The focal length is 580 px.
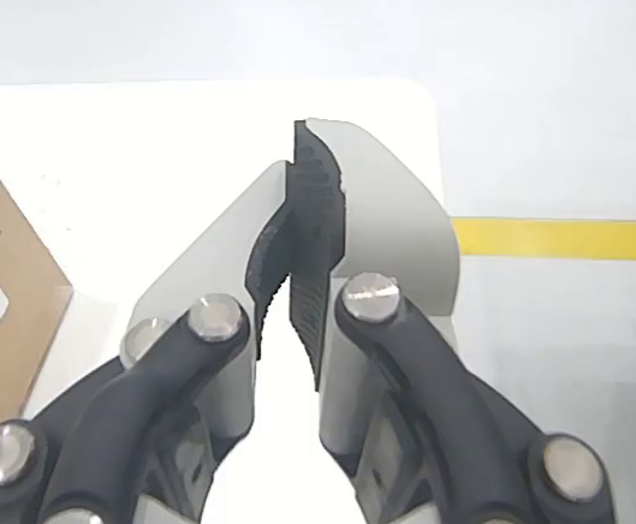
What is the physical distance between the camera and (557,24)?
1.357 metres

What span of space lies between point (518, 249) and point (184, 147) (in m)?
0.745

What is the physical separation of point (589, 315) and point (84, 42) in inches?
54.40

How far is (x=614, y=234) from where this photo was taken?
1.009 m

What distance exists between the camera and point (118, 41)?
146.7 centimetres

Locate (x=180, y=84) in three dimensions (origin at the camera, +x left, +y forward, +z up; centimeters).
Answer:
(11.4, 44.5, 14.2)

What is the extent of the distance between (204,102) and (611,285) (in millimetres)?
802

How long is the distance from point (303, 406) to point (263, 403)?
0.80 inches

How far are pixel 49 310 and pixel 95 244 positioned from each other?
0.052 m

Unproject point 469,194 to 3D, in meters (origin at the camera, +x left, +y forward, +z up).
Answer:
(-0.273, 1.070, 0.126)

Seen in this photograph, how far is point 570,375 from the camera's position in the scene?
2.926 ft

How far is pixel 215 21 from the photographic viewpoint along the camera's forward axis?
1.478 metres

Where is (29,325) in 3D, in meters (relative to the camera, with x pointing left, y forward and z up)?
(0.160, 0.318, -0.035)

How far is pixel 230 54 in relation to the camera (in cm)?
139.3

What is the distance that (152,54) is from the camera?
1424 millimetres

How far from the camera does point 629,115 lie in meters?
1.161

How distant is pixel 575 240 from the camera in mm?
1009
